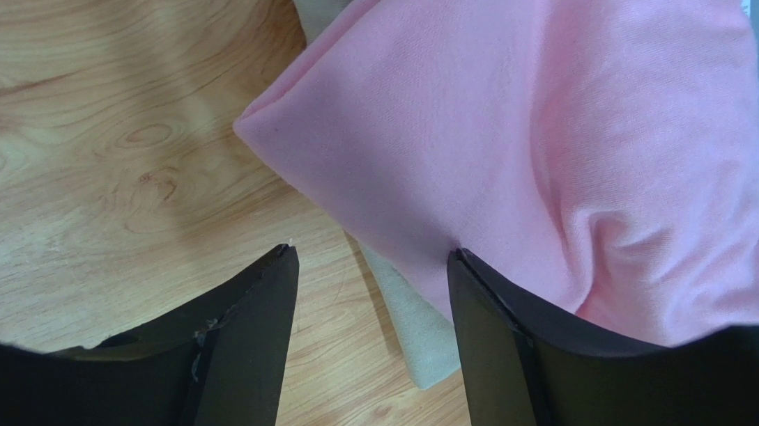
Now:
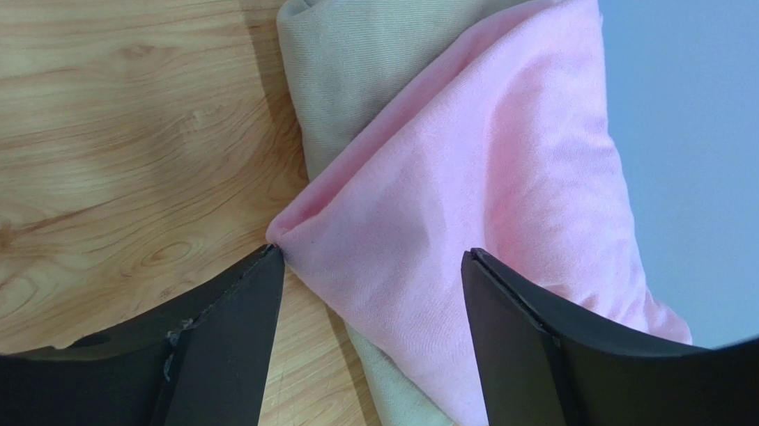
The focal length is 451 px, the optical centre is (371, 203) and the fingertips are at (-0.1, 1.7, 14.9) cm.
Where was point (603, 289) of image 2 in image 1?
[683, 223]
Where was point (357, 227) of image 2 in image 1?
[335, 116]
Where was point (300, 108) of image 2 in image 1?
out of view
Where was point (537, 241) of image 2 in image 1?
[594, 152]
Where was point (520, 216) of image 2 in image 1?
[574, 118]
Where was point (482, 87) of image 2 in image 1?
out of view
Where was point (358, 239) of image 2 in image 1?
[336, 132]
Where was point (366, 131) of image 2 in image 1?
out of view
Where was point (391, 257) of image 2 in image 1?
[384, 157]
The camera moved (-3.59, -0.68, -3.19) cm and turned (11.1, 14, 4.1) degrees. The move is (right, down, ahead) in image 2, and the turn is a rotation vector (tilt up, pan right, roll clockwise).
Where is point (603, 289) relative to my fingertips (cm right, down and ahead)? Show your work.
Same point in image 1: (683, 223)
Lens distortion: small
Corrected for the turn = (683, 223) rotated by (-11.1, -14, -4.1) degrees = (549, 288)
Shift in x = 549 - 603 = -54 px
Pixels from centre = 549 - 371 = 178 px
Depth = (focal length × move right - pixels from centre × move ahead) / shift = (451 × (-3.59) - 178 × (-3.19)) / (-54) = (-1619.09 - (-567.82)) / (-54) = -1051.27 / (-54) = 19.5 cm
Right of the camera = (x - centre x) × depth / focal length = (603 - 371) × 19.5 / 451 = 10.0 cm
Down from the camera = (y - centre y) × depth / focal length = (289 - 203) × 19.5 / 451 = 3.7 cm
Offset = (right, down, depth) - fingertips = (10.0, 3.7, 19.5) - (-0.1, 1.7, 14.9) = (10.1, 2.0, 4.6) cm
Would the fingertips close on that exact spot? no
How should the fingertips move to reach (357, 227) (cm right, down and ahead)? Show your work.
Same point in image 1: (335, 116)
Lens distortion: small
Corrected for the turn = (335, 116) rotated by (-11.1, -14, -4.1) degrees = (218, 210)
Shift in x = 218 - 357 = -139 px
Pixels from centre = 218 - 371 = -153 px
Depth = (focal length × move right - pixels from centre × move ahead) / shift = (451 × (-3.59) - (-153) × (-3.19)) / (-139) = (-1619.09 - 488.07) / (-139) = -2107.16 / (-139) = 15.2 cm
Right of the camera = (x - centre x) × depth / focal length = (357 - 371) × 15.2 / 451 = -0.5 cm
Down from the camera = (y - centre y) × depth / focal length = (227 - 203) × 15.2 / 451 = 0.8 cm
Offset = (right, down, depth) - fingertips = (-0.5, 0.8, 15.2) - (-0.1, 1.7, 14.9) = (-0.4, -0.9, 0.3) cm
Would the fingertips close on that exact spot? maybe
